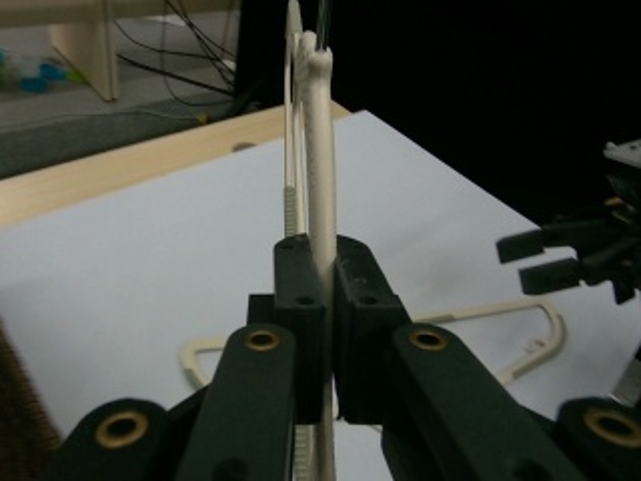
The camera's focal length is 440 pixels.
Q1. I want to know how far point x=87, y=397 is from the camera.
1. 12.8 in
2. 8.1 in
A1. 1

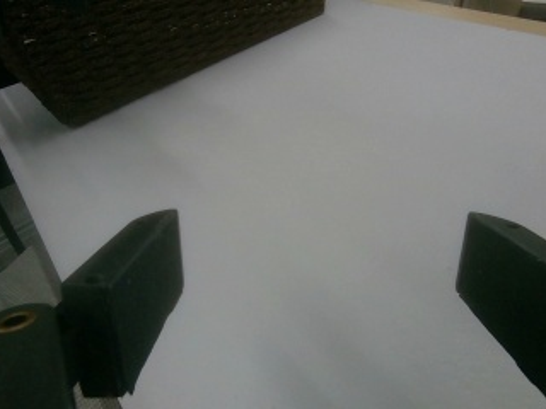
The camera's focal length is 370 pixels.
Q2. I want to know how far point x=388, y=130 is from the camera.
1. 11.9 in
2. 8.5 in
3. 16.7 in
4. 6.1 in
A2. 1

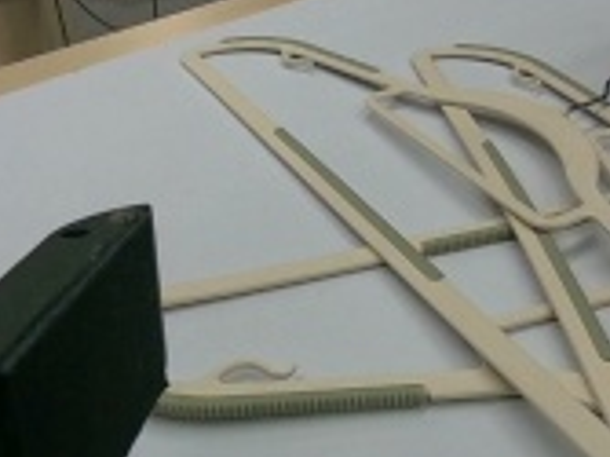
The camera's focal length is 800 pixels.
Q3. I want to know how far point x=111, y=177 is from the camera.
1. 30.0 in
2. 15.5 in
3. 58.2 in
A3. 2

